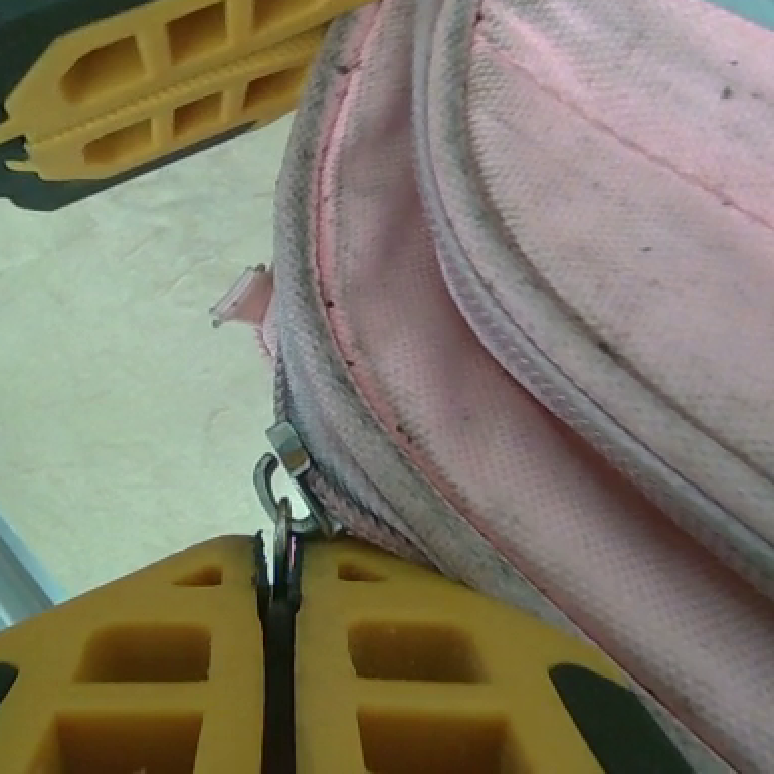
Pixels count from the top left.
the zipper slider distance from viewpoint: 9 cm.
